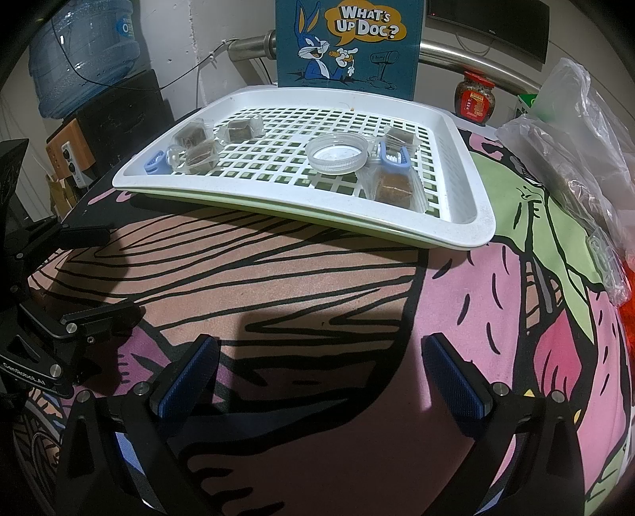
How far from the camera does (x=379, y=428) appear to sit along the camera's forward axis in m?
0.089

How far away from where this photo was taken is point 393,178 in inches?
5.75

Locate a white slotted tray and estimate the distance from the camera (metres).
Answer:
(472, 234), 0.110 metres

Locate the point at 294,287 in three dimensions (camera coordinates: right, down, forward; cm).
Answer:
(-1.4, 1.2, 13.4)

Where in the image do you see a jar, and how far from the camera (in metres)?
(476, 99), 0.303 metres

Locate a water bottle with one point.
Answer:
[83,52]

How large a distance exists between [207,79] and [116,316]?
0.544 metres

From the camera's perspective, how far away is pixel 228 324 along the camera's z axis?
0.121 meters

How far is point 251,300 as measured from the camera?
129mm

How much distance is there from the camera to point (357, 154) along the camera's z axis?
0.141 meters

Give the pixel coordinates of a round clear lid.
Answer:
[337, 153]

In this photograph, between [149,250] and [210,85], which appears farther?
[210,85]

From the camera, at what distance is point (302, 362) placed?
0.109m

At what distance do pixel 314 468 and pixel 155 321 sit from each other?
0.118m

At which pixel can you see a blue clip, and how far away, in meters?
(155,163), 0.175 meters

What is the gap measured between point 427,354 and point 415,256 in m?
0.066

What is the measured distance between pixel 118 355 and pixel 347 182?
0.648ft

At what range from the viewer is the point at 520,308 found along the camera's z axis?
0.119m

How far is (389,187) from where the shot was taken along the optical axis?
0.463ft

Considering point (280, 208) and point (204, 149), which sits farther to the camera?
point (204, 149)

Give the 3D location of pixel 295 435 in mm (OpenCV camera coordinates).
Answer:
(-11, 74, 88)

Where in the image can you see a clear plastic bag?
(576, 131)

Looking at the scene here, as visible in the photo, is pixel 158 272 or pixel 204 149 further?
pixel 204 149
